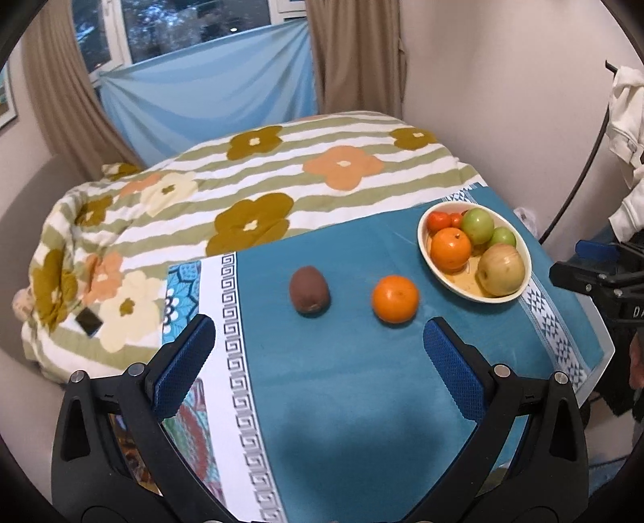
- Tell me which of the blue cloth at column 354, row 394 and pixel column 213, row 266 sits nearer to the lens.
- the blue cloth at column 354, row 394
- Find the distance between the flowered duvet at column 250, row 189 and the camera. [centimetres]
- 80.8 centimetres
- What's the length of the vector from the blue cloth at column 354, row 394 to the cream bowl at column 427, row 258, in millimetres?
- 194 millimetres
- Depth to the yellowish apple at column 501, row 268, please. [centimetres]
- 24.7 centimetres
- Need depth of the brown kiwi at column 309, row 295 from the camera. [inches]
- 11.4 inches
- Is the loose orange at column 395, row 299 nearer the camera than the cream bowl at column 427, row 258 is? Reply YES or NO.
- YES
